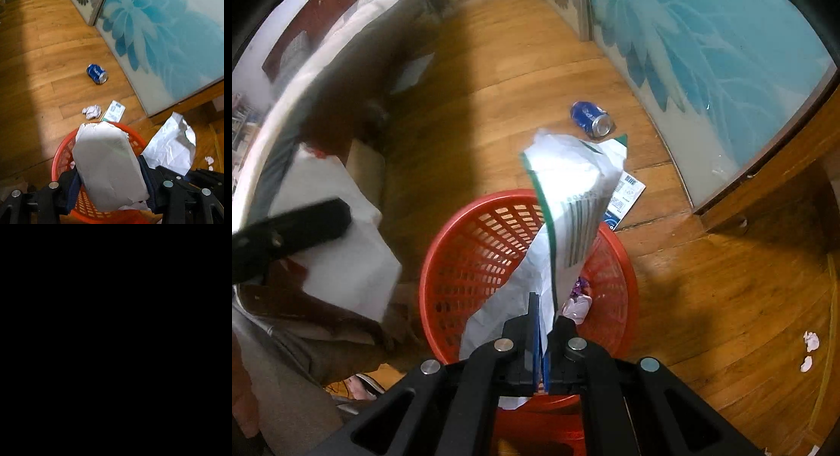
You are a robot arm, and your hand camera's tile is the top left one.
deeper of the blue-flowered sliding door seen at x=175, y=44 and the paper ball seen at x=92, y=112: The paper ball
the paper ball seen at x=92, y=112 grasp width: 8cm
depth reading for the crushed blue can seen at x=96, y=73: 59cm
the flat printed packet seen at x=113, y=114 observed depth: 62cm
